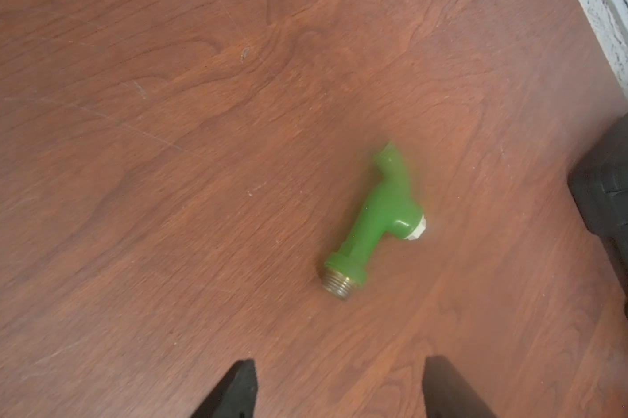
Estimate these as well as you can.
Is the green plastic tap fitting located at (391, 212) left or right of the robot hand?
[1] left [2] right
2
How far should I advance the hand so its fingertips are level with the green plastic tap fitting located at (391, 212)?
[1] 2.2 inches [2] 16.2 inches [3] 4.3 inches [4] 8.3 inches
3
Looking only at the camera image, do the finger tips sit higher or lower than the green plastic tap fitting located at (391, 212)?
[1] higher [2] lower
2
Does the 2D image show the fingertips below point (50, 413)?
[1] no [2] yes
1
